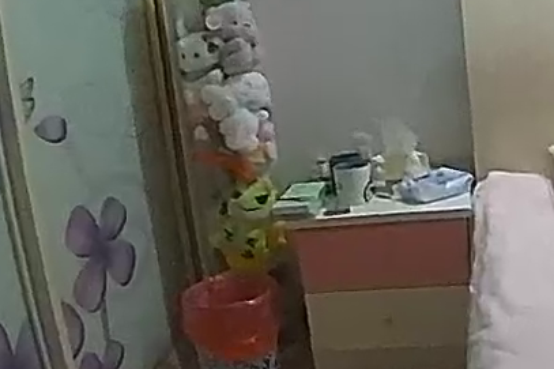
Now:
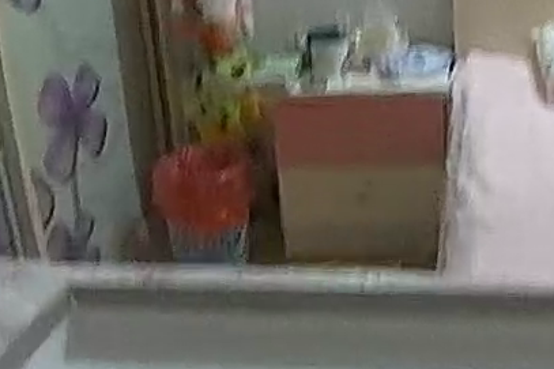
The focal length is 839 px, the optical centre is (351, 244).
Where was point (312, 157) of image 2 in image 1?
[338, 281]
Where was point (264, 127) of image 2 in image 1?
[290, 253]
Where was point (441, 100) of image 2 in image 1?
[464, 219]
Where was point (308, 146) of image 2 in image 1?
[333, 271]
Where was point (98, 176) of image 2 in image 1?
[127, 306]
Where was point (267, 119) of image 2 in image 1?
[292, 245]
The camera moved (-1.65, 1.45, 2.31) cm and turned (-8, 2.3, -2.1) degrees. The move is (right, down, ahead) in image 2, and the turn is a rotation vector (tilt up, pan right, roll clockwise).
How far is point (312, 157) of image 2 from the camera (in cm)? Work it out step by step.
Same point in image 1: (338, 281)
Lens distortion: small
With the camera's turn undone = (338, 281) rotated by (8, -2.3, 2.1) degrees = (305, 162)
Parallax in x = 305 − 312 = -7 px, too small to triangulate
Estimated depth ≈ 215.3 cm
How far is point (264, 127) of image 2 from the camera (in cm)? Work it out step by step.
Same point in image 1: (290, 253)
Lens distortion: small
With the camera's turn undone = (290, 253) rotated by (8, -2.3, 2.1) degrees = (257, 132)
Parallax in x = 257 − 264 = -7 px, too small to triangulate
Estimated depth ≈ 224.3 cm
